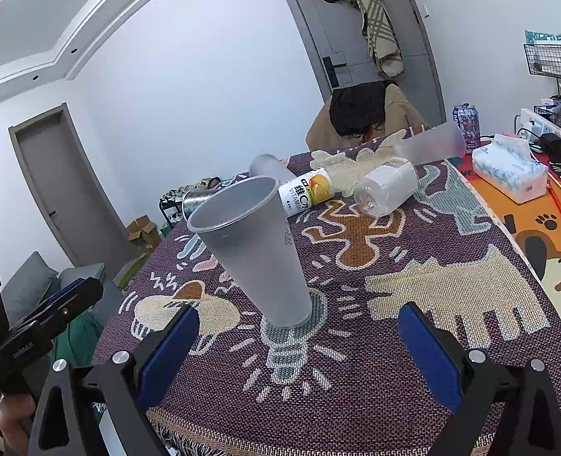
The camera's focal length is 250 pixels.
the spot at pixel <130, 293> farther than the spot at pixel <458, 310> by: 0.234m
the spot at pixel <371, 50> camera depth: 1.301m
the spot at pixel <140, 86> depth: 1.767m
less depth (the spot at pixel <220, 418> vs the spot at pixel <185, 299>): the spot at pixel <220, 418>
